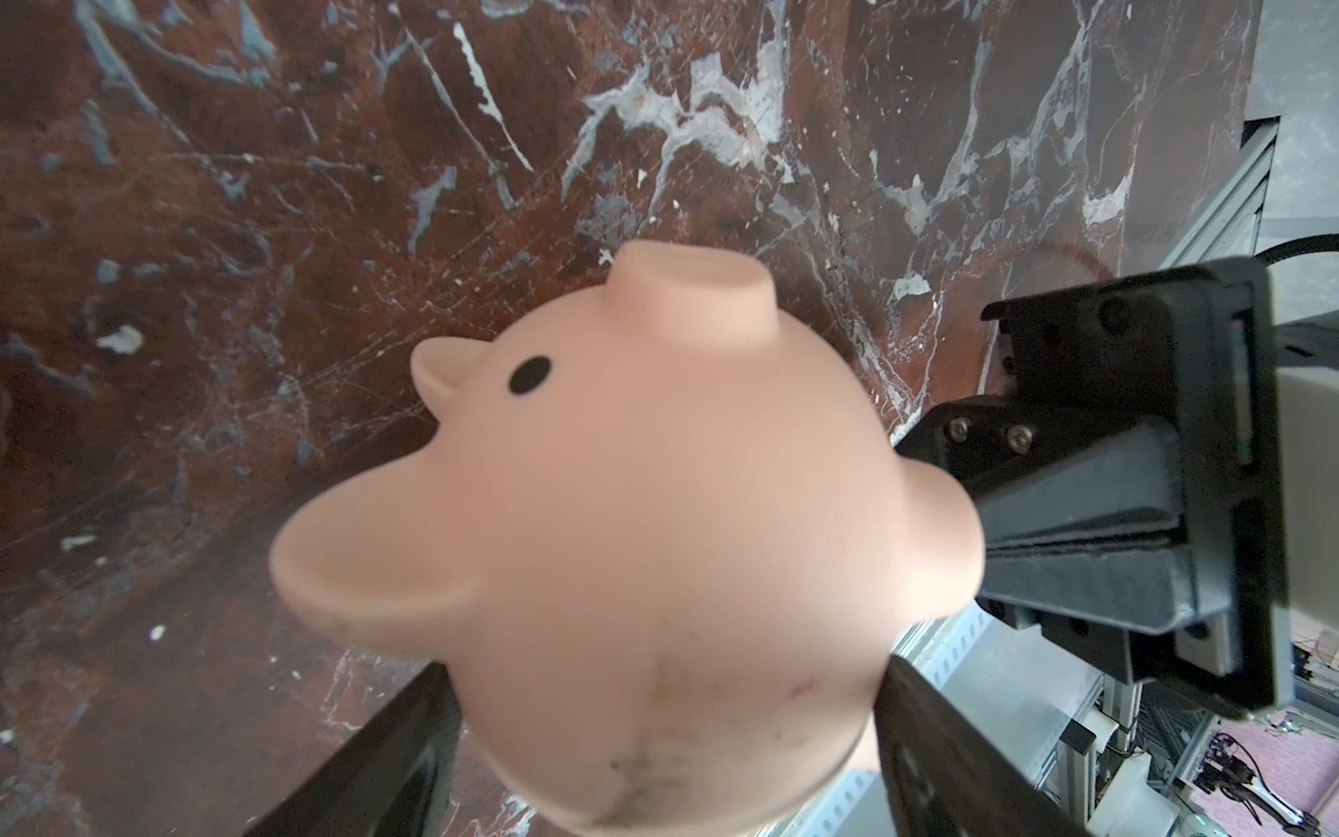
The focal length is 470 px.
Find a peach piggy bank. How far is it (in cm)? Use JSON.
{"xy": [662, 545], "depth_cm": 6.4}
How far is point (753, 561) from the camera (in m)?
0.065
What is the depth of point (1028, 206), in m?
0.252
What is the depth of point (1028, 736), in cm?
51.7
